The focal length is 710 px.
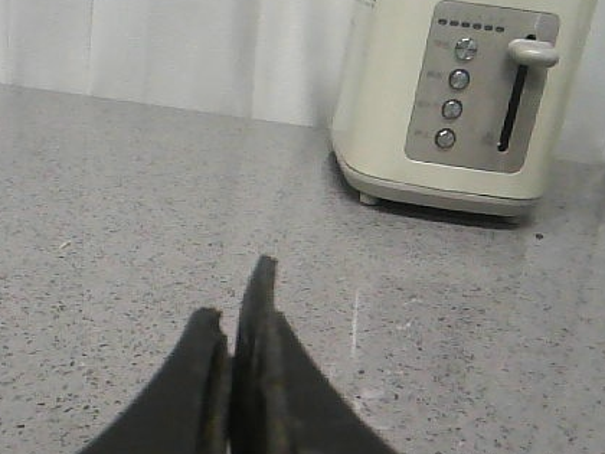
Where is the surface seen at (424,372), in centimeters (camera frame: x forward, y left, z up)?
(32.9, -5.4, -6.5)

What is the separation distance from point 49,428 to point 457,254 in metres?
0.296

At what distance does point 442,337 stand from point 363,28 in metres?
0.266

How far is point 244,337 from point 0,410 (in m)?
0.177

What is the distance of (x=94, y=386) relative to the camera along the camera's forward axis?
0.277 meters

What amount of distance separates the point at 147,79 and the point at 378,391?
0.531m

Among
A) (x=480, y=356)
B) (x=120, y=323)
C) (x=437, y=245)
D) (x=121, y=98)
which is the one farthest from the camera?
(x=121, y=98)

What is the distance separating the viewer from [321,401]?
86 millimetres

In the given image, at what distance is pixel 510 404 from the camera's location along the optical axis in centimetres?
31.6

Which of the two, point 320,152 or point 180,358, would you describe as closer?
point 180,358

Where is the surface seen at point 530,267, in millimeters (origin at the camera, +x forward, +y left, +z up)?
(468, -144, -25)

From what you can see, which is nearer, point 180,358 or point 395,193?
point 180,358

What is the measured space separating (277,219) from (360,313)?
0.129m

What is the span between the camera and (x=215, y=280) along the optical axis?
1.253ft

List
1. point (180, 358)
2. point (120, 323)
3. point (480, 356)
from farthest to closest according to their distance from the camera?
point (480, 356) > point (120, 323) > point (180, 358)

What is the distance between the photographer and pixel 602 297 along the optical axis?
1.445ft

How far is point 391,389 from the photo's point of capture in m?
0.310

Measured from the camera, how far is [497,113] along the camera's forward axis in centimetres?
49.4

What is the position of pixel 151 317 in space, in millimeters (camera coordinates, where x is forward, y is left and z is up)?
(334, 71, -43)

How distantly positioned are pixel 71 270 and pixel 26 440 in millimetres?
136

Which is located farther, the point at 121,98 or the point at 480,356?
the point at 121,98

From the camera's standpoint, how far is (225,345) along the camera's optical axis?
11.3 cm

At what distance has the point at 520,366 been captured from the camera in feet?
1.142
